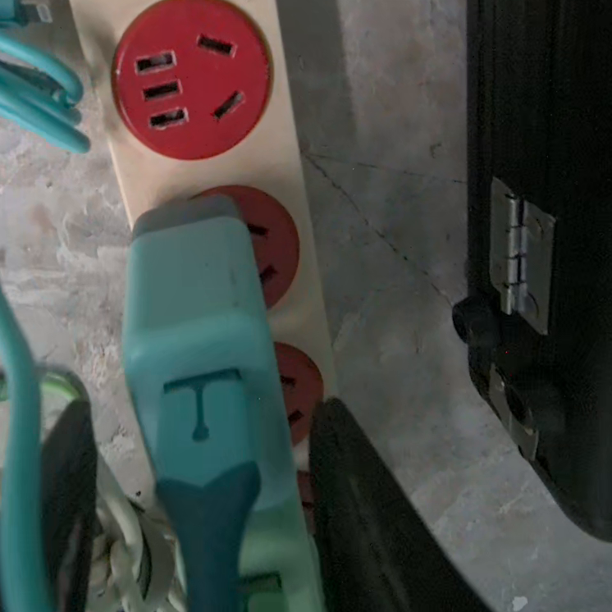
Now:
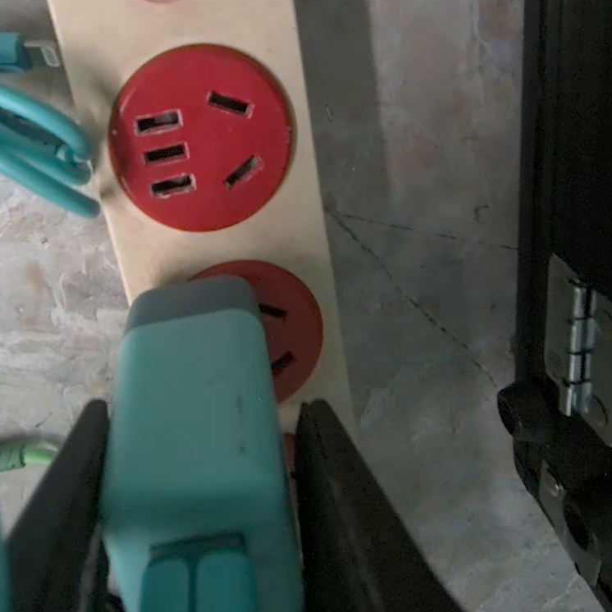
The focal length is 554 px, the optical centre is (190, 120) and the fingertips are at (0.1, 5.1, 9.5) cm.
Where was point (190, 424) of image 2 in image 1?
[187, 297]
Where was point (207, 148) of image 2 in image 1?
[198, 85]
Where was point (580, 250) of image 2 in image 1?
[514, 169]
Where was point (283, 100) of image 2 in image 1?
[262, 42]
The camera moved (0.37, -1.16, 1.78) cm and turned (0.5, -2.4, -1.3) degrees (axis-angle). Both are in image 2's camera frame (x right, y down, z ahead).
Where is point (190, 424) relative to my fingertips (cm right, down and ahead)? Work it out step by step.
Same point in image 1: (187, 297)
Lens distortion: small
With the camera's turn undone = (187, 297) rotated by (-0.5, 2.4, 1.3) degrees = (206, 303)
Parallax in y = 303 - 424 = -121 px
Pixels from centre = 303 - 120 = 183 px
Depth = (focal length × move down - pixels from centre × move ahead) / parallax = (554 × (-1.16) - 183 × 1.78) / (-121) = (-642.64 - 325.74) / (-121) = -968.38 / (-121) = 8.0 cm
Right of the camera ≈ 0.0 cm
Down from the camera ≈ 4.1 cm
Offset = (right, down, depth) - fingertips = (0.0, 4.1, 8.0) - (0.1, 5.1, 9.5) = (-0.1, -1.0, -1.5) cm
Is that point where the fingertips would close? maybe
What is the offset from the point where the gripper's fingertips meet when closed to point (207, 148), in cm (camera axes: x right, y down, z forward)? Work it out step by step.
Same point in image 1: (198, 85)
Lens distortion: small
With the camera's turn undone = (198, 85) rotated by (-0.5, 2.4, 1.3) degrees = (222, 90)
Parallax in y = 90 - 148 = -58 px
Pixels from centre = 90 - 120 = -30 px
Depth = (focal length × move down - pixels from centre × move ahead) / parallax = (554 × (-1.16) - (-30) × 1.78) / (-58) = (-642.64 - (-53.4)) / (-58) = -589.24 / (-58) = 10.2 cm
Right of the camera = (x - centre x) × depth / focal length = (207 - 190) × 10.2 / 554 = 0.3 cm
Down from the camera = (y - centre y) × depth / focal length = (148 - 120) × 10.2 / 554 = 0.5 cm
Offset = (right, down, depth) - fingertips = (0.3, 0.5, 10.2) - (0.1, 5.1, 9.5) = (0.2, -4.6, 0.7) cm
Is that point where the fingertips would close? no
